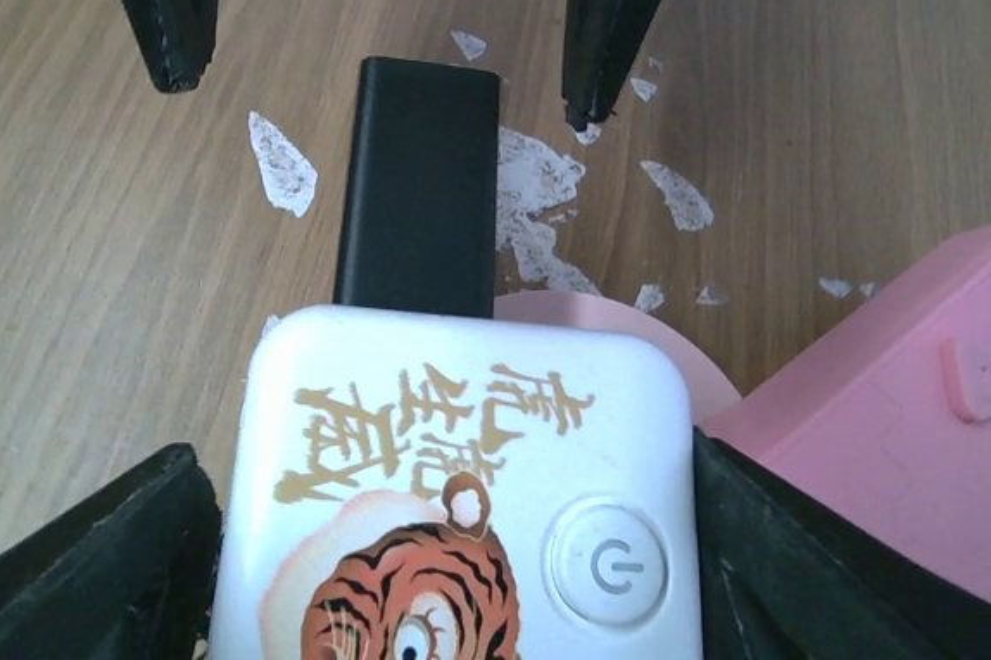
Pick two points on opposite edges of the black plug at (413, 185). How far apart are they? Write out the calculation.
Physical span ≈ 2.4 cm
Edges: (348, 179), (495, 194)
Span in pixels = sqrt((495 - 348)^2 + (194 - 179)^2) = 148 px
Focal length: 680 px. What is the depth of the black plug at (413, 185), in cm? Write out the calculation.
Distance = focal length * physical span / span in pixels = 680 * 2.4 / 148 = 11.0 cm
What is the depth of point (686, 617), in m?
0.07
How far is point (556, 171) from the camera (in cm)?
20.5
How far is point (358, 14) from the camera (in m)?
0.22
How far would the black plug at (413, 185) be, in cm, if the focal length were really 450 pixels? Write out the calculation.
Distance = focal length * physical span / span in pixels = 450 * 2.4 / 148 = 7.3 cm
